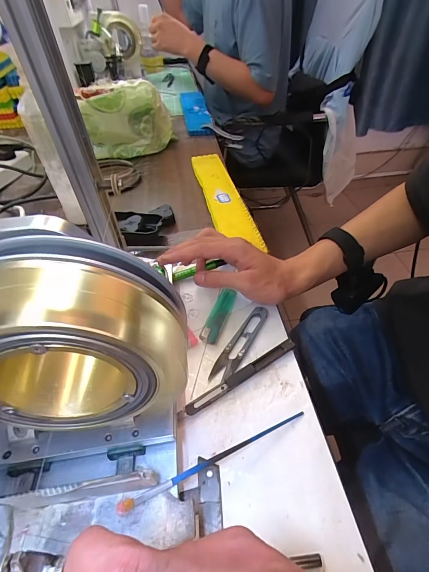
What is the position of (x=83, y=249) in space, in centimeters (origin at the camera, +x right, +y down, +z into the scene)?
(-6.0, -1.7, 14.9)

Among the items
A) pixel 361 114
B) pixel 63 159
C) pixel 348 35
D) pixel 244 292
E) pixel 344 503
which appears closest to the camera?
pixel 344 503

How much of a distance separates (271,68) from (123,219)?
25.90 inches

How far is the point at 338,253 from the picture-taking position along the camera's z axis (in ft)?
1.210

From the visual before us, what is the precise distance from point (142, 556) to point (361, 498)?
32.4 cm

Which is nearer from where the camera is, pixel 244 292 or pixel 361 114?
pixel 244 292

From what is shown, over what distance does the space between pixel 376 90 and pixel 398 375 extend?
1.533m

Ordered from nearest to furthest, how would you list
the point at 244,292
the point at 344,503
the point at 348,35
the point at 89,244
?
the point at 89,244, the point at 344,503, the point at 244,292, the point at 348,35

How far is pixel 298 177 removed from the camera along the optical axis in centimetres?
108.4

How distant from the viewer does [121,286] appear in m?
0.151

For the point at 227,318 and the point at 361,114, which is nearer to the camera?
the point at 227,318

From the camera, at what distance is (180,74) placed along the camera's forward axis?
1.192 m

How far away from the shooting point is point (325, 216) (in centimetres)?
179.6

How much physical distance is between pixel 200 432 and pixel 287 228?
1.471 m

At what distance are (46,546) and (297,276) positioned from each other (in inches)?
12.26

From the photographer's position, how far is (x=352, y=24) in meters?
0.825

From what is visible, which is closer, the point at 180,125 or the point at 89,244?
the point at 89,244

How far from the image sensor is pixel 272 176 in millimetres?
1079

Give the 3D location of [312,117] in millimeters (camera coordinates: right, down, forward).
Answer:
(303, -517, 953)

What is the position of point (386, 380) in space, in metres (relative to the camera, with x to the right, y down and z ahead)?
(0.222, 0.122, 0.394)

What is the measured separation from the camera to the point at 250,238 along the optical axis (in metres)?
0.470

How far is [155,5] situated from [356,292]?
60.05 inches

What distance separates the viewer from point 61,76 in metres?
0.253
